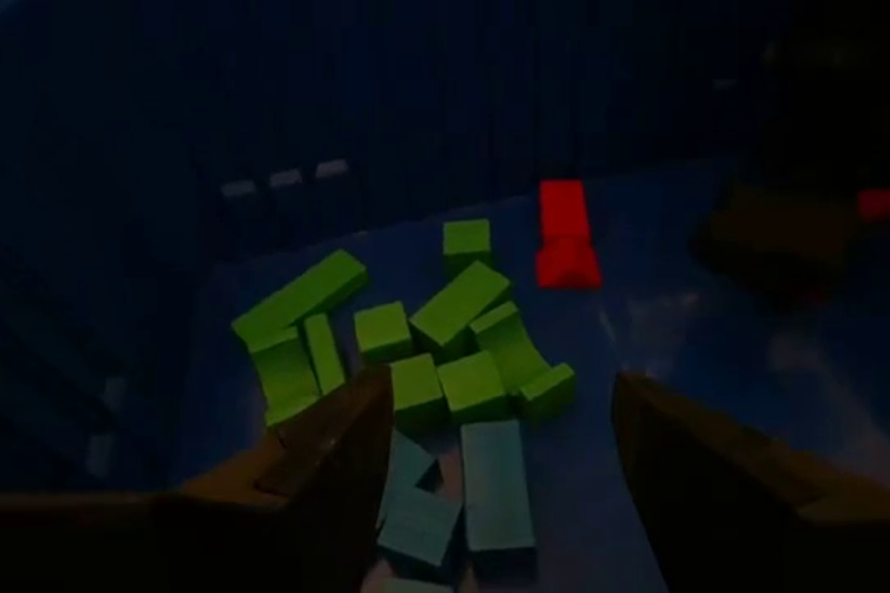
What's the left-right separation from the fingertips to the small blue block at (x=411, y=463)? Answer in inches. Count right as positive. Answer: -1.0
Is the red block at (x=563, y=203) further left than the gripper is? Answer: No.
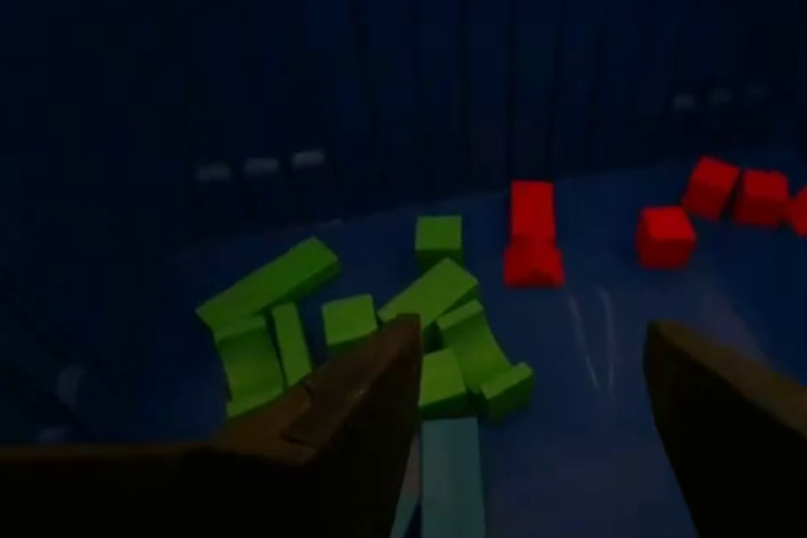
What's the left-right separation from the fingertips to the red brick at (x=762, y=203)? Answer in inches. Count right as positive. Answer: 7.9
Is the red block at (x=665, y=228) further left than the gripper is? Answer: No.
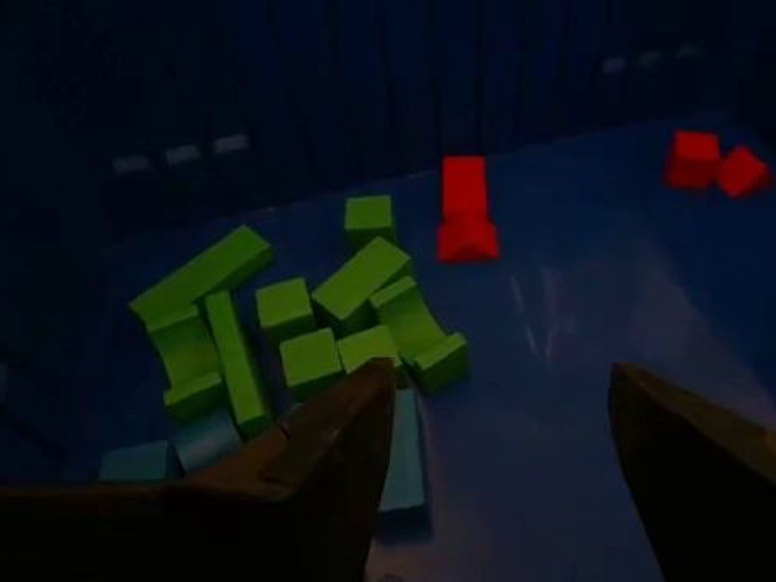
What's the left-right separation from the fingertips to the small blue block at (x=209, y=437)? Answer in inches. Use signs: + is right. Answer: -5.1
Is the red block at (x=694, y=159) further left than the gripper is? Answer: No.
